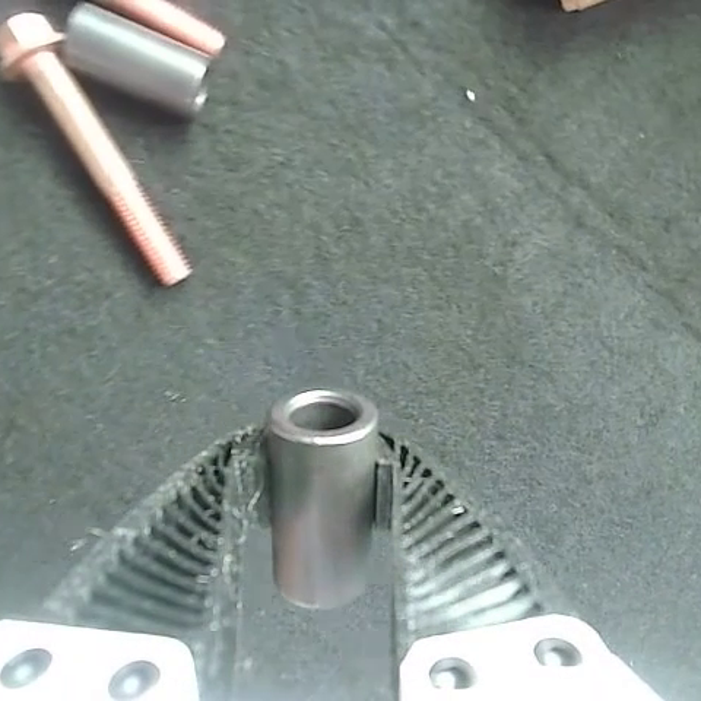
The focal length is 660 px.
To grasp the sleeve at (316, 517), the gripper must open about two centimetres.
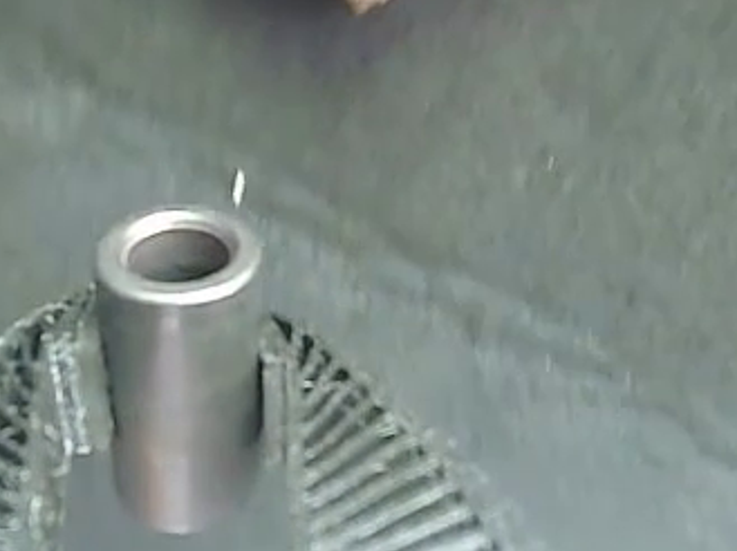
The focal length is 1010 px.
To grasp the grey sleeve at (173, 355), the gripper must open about two centimetres.
